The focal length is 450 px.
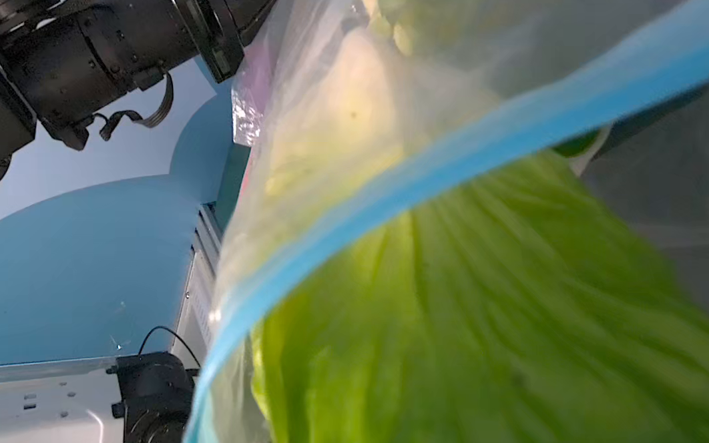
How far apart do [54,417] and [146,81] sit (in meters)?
0.238

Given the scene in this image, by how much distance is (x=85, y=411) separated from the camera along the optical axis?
31.5cm

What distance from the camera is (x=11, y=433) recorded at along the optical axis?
281 mm

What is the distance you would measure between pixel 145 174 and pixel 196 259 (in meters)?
0.146

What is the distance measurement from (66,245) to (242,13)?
0.496 m

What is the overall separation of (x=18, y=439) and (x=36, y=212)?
0.352 metres

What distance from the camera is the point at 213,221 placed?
633mm

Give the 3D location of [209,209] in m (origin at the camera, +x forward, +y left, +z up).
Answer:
(0.665, 0.226, 0.019)

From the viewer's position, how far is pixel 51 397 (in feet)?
1.036

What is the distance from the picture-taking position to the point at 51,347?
0.647 metres

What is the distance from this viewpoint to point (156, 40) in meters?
0.240

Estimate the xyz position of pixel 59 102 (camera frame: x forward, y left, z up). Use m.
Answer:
(0.238, 0.174, 0.065)

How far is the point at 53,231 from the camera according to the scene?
56.0 centimetres

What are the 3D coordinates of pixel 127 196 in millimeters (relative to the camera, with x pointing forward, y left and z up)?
(592, 322, 34)

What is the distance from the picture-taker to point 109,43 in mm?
234

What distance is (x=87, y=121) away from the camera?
26.0cm
